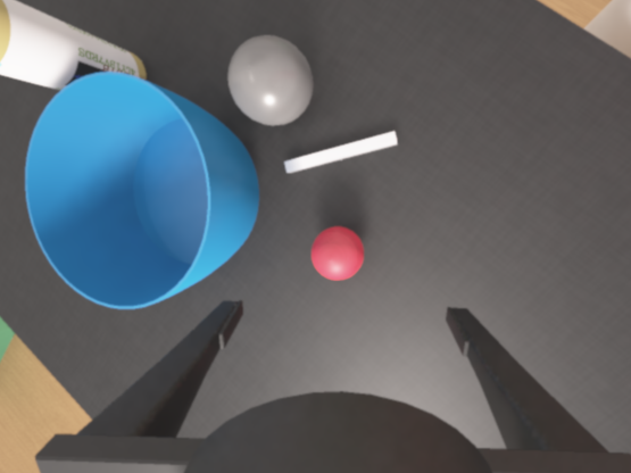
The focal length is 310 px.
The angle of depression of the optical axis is 68°.
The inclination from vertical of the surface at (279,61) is 52°.
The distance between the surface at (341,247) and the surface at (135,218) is 0.235 m.
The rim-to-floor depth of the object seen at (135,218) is 0.083 m.
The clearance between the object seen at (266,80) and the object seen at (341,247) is 0.091 m.
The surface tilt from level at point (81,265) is 87°.
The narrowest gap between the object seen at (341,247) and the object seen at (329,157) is 0.056 m.
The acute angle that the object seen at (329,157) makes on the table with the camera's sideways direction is 14°.
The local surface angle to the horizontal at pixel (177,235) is 0°.
